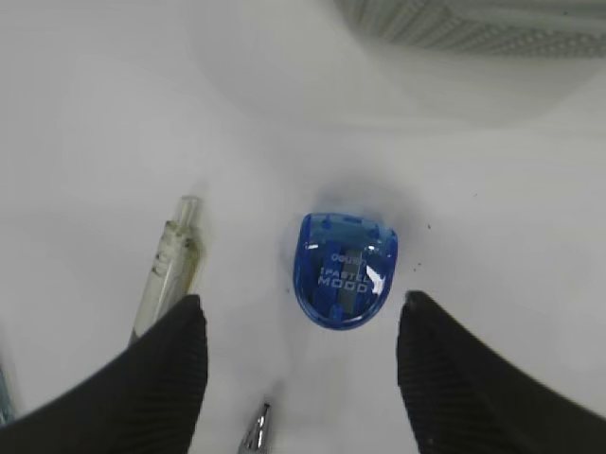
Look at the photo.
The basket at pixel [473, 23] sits 10.7 cm from the camera.
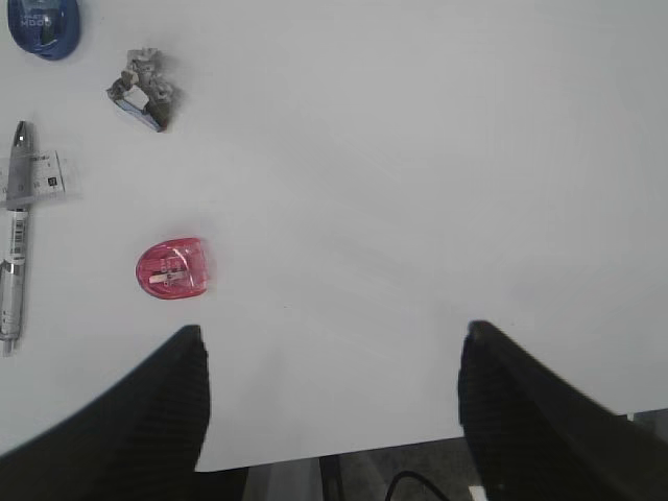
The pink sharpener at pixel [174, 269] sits 32.0 cm from the camera.
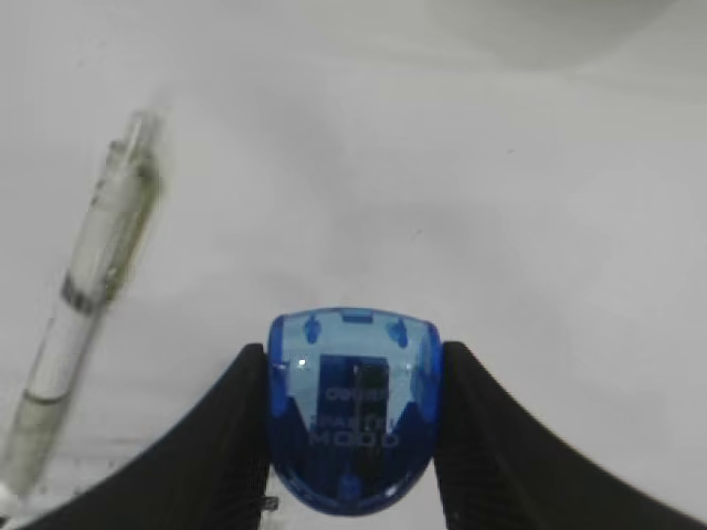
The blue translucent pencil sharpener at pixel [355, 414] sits 10.6 cm from the camera.
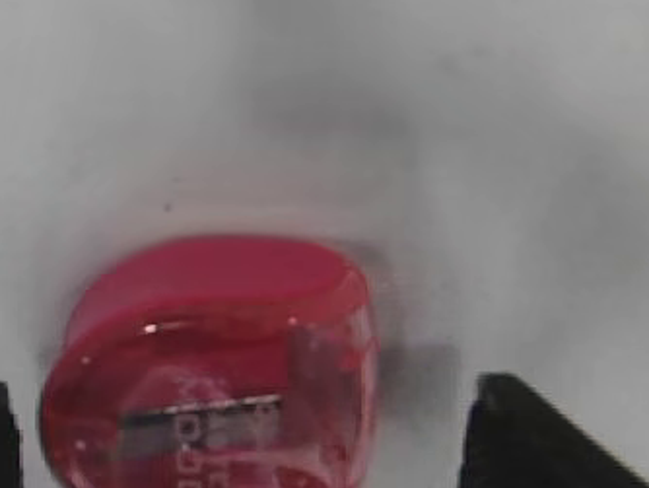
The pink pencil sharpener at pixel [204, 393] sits 11.1 cm from the camera.
